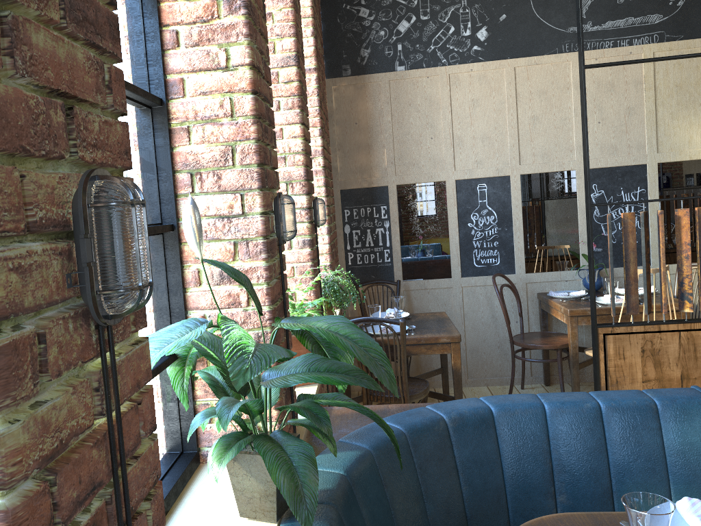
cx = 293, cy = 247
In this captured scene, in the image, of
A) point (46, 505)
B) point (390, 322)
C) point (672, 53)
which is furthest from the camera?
point (672, 53)

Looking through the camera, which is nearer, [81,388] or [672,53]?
[81,388]

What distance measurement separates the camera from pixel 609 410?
1.93m

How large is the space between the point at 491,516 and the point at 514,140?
337cm

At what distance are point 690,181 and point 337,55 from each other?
2.82 metres

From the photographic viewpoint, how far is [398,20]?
15.4 ft

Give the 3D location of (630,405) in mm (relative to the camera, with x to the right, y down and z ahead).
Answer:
(1081, 506, 1929)

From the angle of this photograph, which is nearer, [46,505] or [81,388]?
[46,505]

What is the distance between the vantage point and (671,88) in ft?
14.6

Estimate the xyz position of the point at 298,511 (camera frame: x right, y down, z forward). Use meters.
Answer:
(0.01, 0.52, 1.18)

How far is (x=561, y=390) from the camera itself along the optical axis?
4.15m

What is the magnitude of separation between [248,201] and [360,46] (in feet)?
11.4

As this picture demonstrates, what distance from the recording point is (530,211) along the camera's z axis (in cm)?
465

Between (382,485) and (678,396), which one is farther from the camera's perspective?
(678,396)

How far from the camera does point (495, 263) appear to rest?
471 cm

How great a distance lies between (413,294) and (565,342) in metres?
1.16

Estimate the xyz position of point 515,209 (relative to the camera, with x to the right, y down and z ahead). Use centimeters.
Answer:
(171, -29, 466)

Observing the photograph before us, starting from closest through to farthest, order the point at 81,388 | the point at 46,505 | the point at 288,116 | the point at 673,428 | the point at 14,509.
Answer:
the point at 14,509 → the point at 46,505 → the point at 81,388 → the point at 673,428 → the point at 288,116

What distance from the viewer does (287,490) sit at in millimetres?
1185

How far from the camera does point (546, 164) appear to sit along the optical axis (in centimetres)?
461

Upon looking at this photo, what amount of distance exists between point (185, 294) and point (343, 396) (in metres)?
0.53

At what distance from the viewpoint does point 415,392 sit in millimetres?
3357

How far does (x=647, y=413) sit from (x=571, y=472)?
0.30 m
